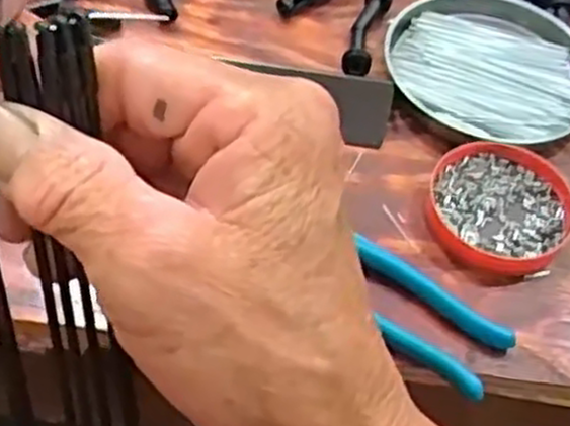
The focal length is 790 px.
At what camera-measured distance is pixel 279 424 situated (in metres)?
0.168

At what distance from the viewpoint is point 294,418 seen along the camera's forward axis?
0.551ft

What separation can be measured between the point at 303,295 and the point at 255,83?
0.162 ft

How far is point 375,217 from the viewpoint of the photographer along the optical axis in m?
0.441

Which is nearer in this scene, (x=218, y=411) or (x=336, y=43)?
(x=218, y=411)

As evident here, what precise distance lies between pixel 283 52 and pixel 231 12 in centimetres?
5.1

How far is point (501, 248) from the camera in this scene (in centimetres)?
42.4

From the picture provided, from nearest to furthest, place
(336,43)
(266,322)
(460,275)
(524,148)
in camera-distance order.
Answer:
(266,322)
(460,275)
(524,148)
(336,43)

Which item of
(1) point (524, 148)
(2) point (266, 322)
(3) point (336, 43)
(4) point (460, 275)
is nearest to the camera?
(2) point (266, 322)

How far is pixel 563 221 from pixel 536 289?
4.9cm

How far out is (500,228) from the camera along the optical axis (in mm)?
435

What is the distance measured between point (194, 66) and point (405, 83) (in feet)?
1.093

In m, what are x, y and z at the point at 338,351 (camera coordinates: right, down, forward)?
(0.012, 0.030, 0.170)

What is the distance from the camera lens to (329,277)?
17.3 centimetres

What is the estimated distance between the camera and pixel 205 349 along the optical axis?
6.46 inches

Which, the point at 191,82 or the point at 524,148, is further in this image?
the point at 524,148

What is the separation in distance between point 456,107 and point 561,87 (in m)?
0.077

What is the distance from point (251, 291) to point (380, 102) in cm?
32.3

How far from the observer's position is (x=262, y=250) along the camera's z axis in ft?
0.550

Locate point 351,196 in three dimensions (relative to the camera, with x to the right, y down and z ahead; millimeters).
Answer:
(38, -9, 449)

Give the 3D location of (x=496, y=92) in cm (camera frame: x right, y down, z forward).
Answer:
(13.5, -7.7, 50.1)

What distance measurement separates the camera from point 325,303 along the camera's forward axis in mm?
171

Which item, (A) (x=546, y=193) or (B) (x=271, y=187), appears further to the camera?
(A) (x=546, y=193)
